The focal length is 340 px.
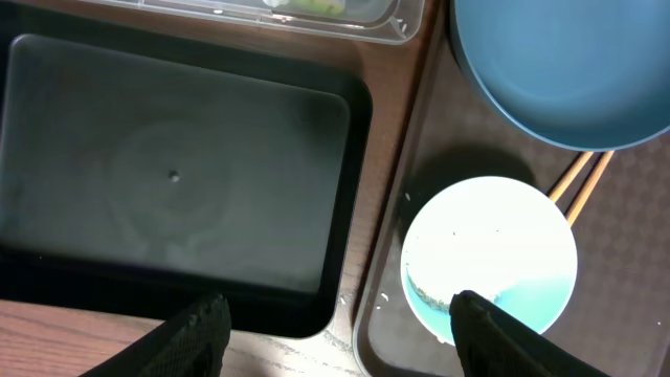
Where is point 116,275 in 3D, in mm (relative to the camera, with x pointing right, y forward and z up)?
(-174, 266, -68)

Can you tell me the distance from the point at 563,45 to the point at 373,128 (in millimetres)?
169

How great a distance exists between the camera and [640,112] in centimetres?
25.1

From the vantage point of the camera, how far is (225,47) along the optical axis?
0.229 metres

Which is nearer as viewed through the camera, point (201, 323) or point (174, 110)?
point (201, 323)

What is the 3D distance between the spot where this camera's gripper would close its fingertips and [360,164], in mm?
156

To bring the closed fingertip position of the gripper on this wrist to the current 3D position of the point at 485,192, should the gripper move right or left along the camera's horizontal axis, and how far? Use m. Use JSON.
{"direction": "right", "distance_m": 0.109}

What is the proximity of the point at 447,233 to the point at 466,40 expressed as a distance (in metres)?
0.151

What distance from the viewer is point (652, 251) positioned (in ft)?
0.974

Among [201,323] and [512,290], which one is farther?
[512,290]

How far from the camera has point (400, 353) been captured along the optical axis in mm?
289

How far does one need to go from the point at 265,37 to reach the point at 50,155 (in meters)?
0.185

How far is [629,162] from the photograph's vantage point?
0.287 metres

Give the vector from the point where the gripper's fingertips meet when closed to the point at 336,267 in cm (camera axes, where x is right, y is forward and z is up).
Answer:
(0.0, 15.9, -2.4)

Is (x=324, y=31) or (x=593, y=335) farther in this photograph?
(x=593, y=335)

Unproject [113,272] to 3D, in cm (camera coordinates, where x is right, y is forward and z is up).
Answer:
(-17.6, 26.5, -6.6)

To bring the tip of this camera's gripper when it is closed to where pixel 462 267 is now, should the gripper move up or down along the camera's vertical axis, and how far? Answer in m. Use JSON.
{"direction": "down", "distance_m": 0.029}

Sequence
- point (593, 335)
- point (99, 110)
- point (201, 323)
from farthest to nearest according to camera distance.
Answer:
point (593, 335) > point (99, 110) > point (201, 323)

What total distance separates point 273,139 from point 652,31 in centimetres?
30.7

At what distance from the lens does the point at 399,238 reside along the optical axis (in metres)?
0.279

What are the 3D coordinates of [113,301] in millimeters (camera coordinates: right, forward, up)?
(-162, 244, -81)

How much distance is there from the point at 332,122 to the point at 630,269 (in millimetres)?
292

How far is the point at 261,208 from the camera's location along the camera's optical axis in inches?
10.61

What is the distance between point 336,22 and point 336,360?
0.901 ft

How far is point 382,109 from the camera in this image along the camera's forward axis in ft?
0.885

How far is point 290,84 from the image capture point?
0.261m

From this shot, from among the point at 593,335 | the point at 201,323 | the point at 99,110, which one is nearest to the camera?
the point at 201,323
